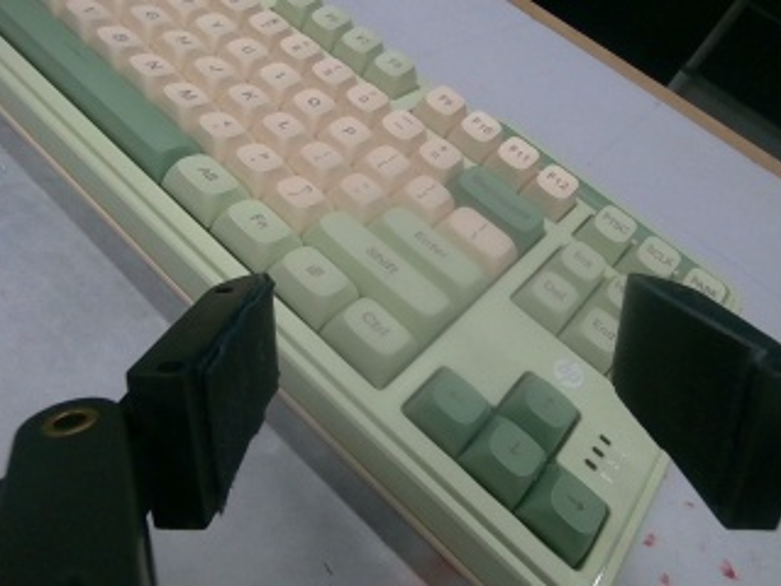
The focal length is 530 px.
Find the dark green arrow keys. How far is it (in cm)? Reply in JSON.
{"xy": [511, 440], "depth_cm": 13.5}
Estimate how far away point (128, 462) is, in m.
0.059
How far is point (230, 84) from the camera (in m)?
0.194
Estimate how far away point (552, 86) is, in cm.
35.4
